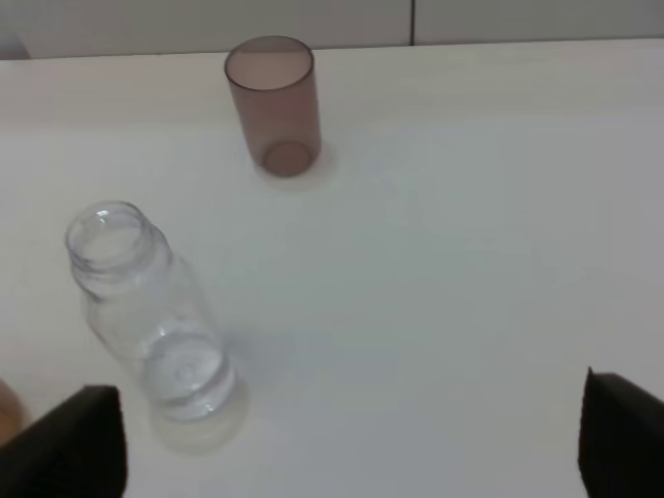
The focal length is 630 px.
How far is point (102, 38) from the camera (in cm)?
68.5
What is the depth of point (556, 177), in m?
0.547
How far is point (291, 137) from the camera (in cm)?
53.1
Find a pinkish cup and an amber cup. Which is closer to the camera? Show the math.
Pinkish cup: at (272, 104), depth ~ 49.6 cm
Amber cup: at (5, 410), depth ~ 41.3 cm
Compare the depths: 41.3 < 49.6
Answer: amber cup
